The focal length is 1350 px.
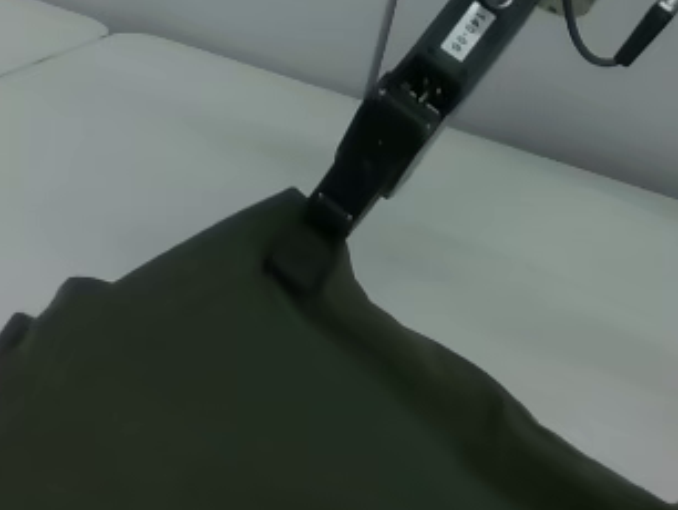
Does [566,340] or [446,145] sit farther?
[446,145]

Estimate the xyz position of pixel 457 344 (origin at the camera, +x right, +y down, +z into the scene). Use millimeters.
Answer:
(51, 39, 596)

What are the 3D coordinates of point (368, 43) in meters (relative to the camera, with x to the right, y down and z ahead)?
(0.020, -0.137, 0.870)

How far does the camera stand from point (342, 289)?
1.863ft

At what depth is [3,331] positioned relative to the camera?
509 mm

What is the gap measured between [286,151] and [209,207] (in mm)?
109

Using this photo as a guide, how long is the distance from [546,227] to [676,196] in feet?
0.46

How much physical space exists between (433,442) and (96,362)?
0.13 m

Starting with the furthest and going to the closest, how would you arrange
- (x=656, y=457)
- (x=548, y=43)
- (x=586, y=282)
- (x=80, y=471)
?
(x=548, y=43), (x=586, y=282), (x=656, y=457), (x=80, y=471)

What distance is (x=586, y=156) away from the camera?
0.86m

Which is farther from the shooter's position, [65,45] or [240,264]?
[65,45]

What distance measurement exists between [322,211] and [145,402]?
11.1 cm

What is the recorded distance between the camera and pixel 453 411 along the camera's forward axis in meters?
0.52

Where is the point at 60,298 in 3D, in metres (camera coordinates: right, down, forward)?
(-0.112, 0.018, 0.541)

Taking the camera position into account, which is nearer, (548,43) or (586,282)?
(586,282)

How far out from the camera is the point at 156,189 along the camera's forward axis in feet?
2.20

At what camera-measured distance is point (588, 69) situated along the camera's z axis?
0.84 meters

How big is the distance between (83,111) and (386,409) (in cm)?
31.7

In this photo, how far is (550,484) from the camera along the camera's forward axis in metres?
0.49

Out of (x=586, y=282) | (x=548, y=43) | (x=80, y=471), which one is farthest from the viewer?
(x=548, y=43)

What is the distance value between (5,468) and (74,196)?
0.758 feet

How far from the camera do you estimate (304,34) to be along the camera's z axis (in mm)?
882

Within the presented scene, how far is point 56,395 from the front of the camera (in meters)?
0.48
